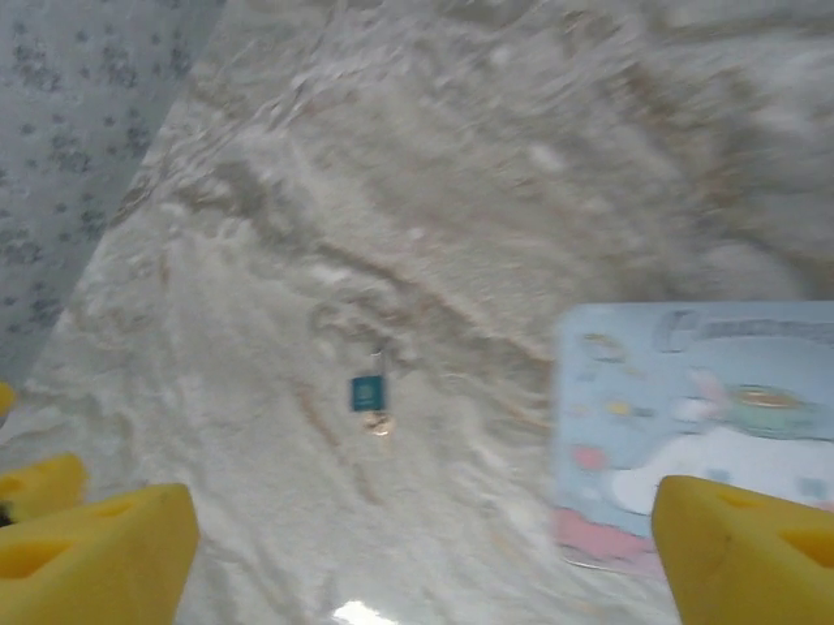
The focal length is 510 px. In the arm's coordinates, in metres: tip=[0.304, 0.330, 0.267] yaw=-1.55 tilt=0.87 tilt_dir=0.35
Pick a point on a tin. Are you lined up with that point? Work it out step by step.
Tin: pixel (691, 417)
Going straight down, the gripper lands at: (553, 500)
Error right in the picture ≈ 0.067 m
Error up in the picture ≈ 0.036 m
Picture right, in the arm's axes = (cos(yaw), sin(yaw)) = (cos(-1.55), sin(-1.55)) = (0.021, -1.000)
Picture up, in the arm's axes = (-sin(yaw), cos(yaw)) = (1.000, 0.021)
Move = error right × picture right + error up × picture up = 0.067 × (0.021, -1.000) + 0.036 × (1.000, 0.021) = (0.037, -0.066) m
Goal = tip + move = (0.304, 0.330) + (0.037, -0.066) = (0.341, 0.264) m
Distance to move = √(0.037² + (-0.066)²) = 0.076 m
Lined up (within 0.02 m)? 0.076 ≥ 0.02, so no
